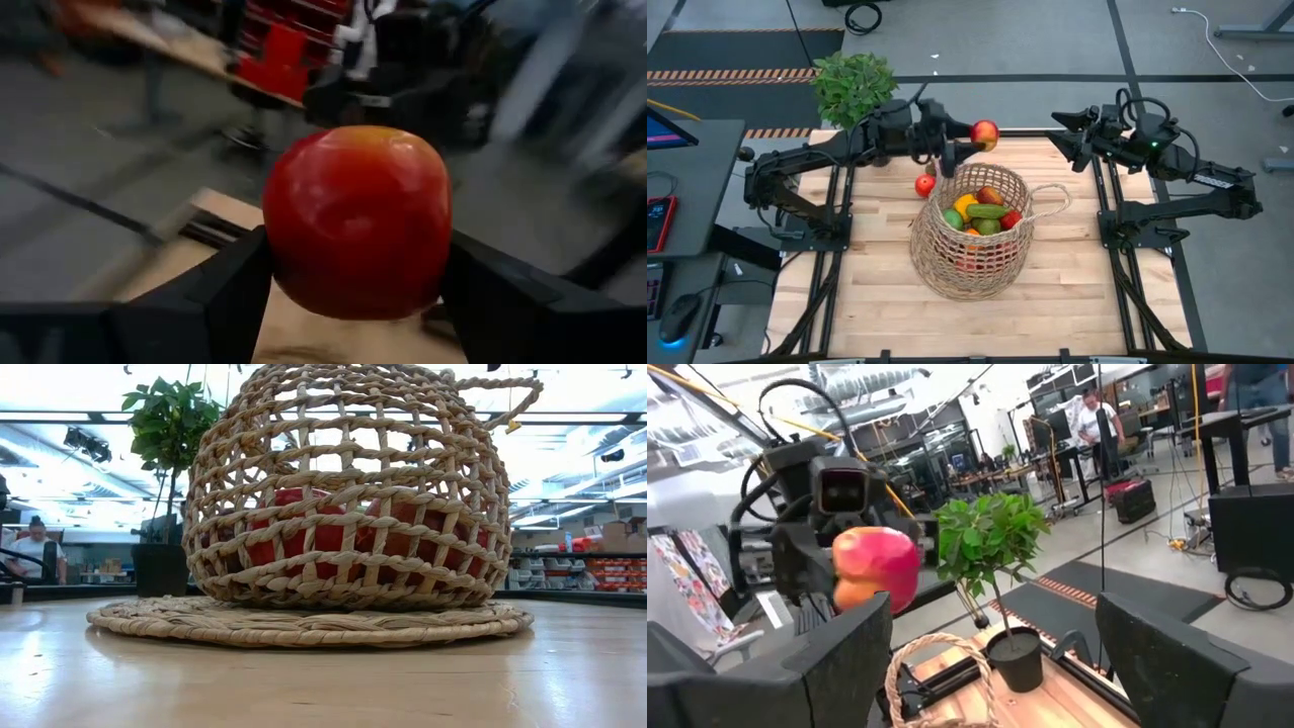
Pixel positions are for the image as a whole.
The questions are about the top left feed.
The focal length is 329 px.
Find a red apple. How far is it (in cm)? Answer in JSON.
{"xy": [356, 220], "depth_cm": 7.8}
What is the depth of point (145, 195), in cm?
216.1
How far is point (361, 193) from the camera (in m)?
0.077
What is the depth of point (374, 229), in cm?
7.8
